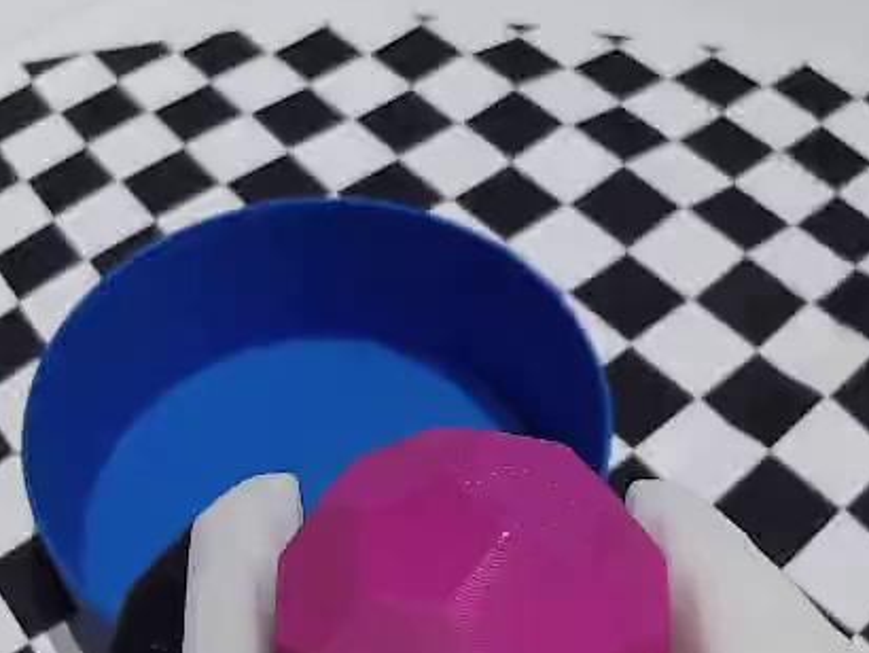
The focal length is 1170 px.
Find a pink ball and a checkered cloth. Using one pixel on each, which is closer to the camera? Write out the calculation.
Pink ball: pixel (473, 626), depth ≈ 8.3 cm
Checkered cloth: pixel (842, 287), depth ≈ 26.8 cm
Depths: 8.3 < 26.8
Answer: pink ball
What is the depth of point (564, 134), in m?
0.298
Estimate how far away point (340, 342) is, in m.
0.249
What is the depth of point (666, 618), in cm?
9.6
